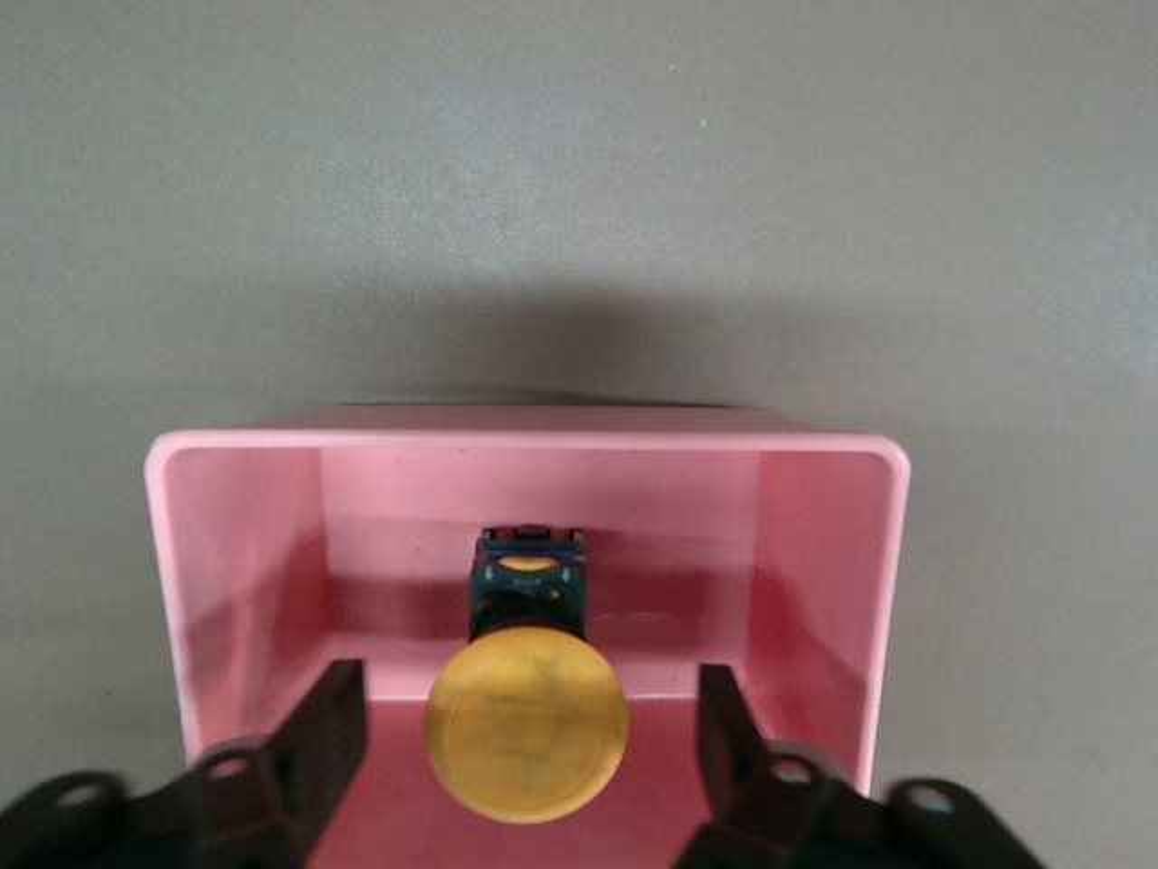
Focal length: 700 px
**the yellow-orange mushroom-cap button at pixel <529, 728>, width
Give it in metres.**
Approx. 0.038 m.

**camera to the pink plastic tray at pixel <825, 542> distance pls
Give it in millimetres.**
Approx. 167 mm.

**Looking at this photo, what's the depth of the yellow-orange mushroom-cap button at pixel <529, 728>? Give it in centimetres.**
Approx. 13.0 cm.

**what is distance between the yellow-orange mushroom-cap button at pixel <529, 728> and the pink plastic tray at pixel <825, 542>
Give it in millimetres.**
Approx. 82 mm.

